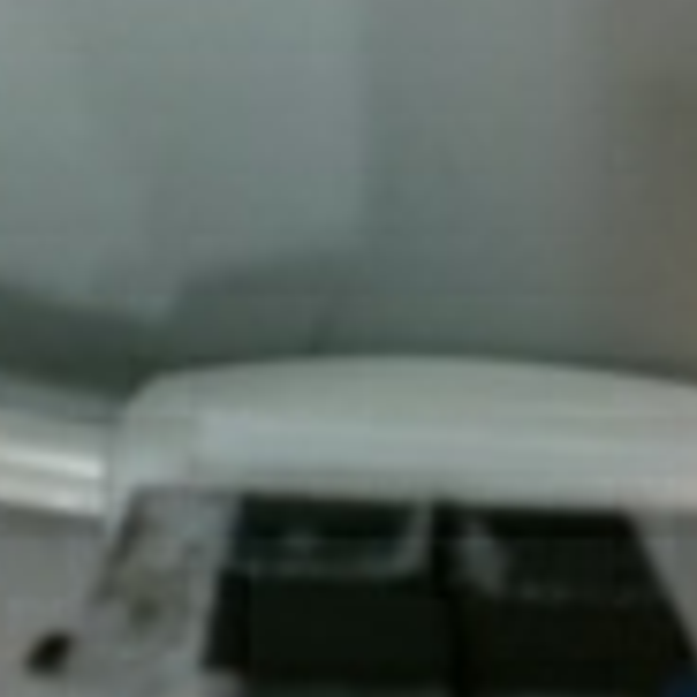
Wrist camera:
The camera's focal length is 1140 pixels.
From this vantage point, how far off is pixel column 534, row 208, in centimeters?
~7.8 centimeters
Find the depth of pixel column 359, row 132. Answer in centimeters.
~7.8 centimeters
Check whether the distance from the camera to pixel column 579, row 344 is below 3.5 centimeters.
No
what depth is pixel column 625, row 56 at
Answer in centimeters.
~7.3 centimeters
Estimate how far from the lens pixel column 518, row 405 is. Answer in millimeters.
~74 millimeters
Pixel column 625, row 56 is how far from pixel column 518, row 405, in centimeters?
~2.3 centimeters
